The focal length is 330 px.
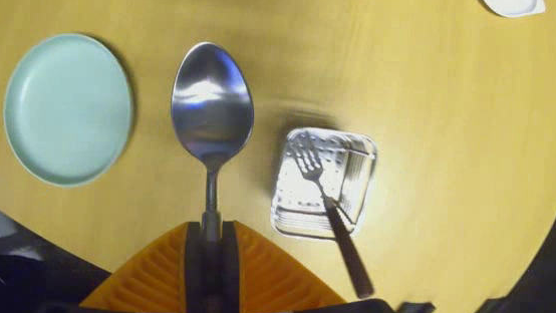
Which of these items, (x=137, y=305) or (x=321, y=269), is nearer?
(x=137, y=305)

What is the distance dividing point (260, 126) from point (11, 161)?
365 millimetres

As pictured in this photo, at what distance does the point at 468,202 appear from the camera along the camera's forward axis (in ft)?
1.12

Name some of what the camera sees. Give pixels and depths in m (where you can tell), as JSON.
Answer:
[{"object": "wire cutlery holder", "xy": [351, 177]}, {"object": "pale green plate", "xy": [68, 108], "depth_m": 0.351}, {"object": "metal spoon", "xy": [212, 110]}, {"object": "round wooden table", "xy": [448, 125], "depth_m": 0.338}]

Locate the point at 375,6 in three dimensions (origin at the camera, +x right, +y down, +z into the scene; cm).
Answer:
(12.2, -19.0, 33.3)

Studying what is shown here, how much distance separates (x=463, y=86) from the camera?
336mm

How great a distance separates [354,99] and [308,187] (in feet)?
0.38

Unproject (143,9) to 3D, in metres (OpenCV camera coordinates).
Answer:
(-0.164, -0.207, 0.344)

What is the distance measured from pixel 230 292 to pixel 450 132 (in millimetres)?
329

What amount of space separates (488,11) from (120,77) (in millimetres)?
474

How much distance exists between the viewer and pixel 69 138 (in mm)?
356

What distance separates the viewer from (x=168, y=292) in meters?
0.09

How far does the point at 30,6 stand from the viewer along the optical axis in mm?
345

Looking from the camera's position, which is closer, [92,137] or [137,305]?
[137,305]

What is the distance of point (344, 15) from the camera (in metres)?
0.34

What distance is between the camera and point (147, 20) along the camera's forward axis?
0.34 meters

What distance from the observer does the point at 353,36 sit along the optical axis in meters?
0.34
